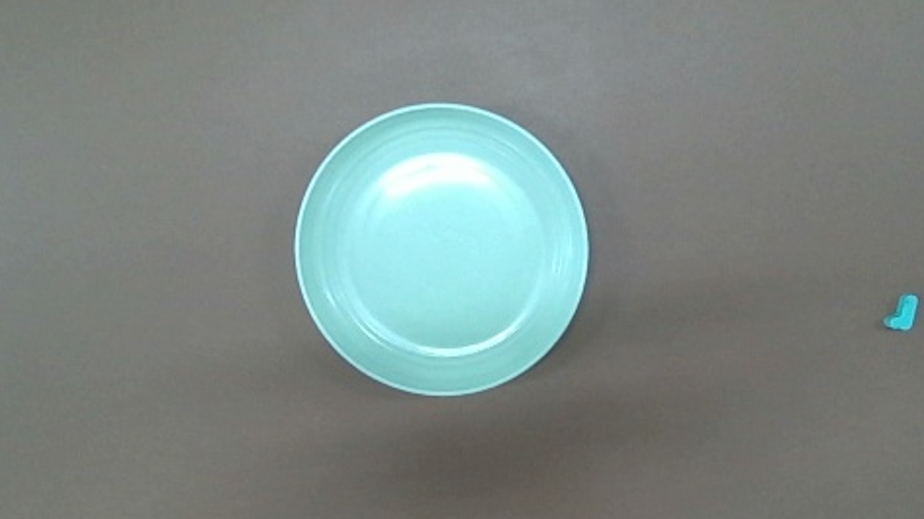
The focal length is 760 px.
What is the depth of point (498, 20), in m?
0.510
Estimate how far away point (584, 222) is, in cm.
50.6
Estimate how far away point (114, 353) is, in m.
0.551
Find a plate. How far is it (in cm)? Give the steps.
Pixel: (441, 230)
Edges: (296, 249), (588, 249)
Apparent size = 588 − 296 = 292 px
Real size ≈ 19.6 cm
Distance = focal length × real size / apparent size = 760 × 19.6 / 292 = 51.0 cm
